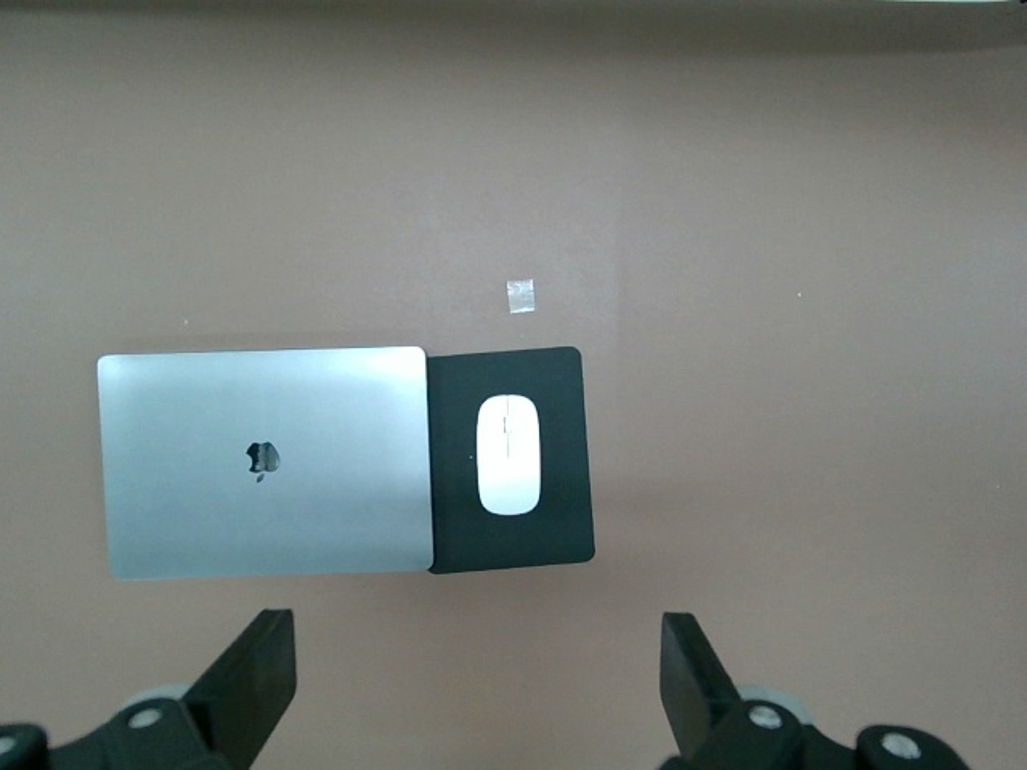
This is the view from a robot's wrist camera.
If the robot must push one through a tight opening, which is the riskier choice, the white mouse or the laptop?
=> The laptop
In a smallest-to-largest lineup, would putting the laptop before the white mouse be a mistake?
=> Yes
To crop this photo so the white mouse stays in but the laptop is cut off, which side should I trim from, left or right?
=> Left
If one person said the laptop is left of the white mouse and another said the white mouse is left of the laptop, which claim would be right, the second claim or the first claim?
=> The first claim
